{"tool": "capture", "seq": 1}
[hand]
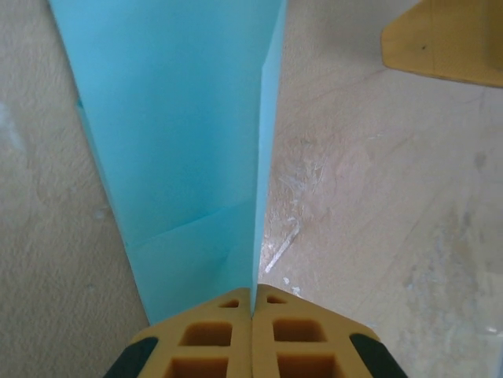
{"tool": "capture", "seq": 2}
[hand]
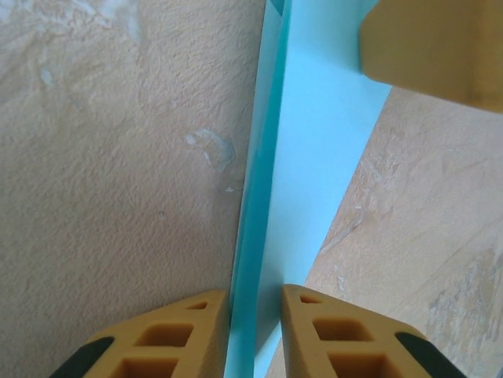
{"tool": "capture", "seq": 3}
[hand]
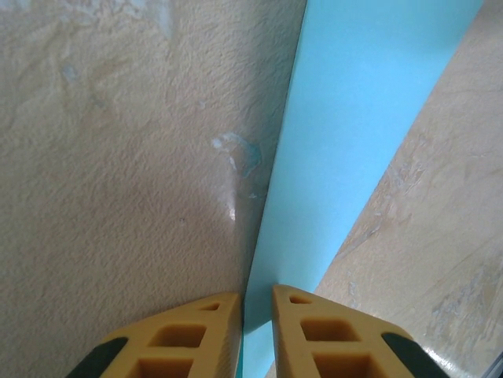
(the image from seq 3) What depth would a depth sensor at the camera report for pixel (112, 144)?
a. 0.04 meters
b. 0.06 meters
b
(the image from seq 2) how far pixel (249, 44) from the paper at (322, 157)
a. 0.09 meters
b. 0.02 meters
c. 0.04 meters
c
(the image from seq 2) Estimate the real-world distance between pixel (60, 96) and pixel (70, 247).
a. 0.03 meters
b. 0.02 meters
a
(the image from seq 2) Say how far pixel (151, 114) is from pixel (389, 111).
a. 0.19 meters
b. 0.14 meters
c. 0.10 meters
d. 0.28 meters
c
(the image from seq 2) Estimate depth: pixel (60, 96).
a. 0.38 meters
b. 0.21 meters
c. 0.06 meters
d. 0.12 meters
c
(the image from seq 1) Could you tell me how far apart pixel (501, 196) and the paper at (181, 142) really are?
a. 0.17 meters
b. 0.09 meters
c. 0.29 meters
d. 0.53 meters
c
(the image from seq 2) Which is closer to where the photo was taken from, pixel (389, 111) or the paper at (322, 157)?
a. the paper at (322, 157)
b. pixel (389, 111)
a
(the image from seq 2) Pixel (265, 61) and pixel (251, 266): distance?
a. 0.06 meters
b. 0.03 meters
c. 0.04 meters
a
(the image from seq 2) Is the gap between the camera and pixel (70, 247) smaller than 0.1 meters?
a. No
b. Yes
b
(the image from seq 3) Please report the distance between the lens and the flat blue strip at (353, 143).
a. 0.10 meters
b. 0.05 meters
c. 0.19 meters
a
